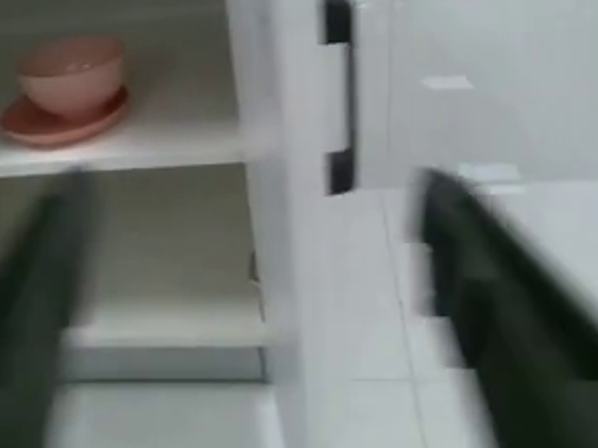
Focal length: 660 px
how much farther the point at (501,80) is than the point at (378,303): 258 mm
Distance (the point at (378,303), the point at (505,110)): 545 mm
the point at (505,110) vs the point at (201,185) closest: the point at (201,185)
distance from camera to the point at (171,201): 1076 mm
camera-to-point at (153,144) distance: 742 mm
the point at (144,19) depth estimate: 1014 mm
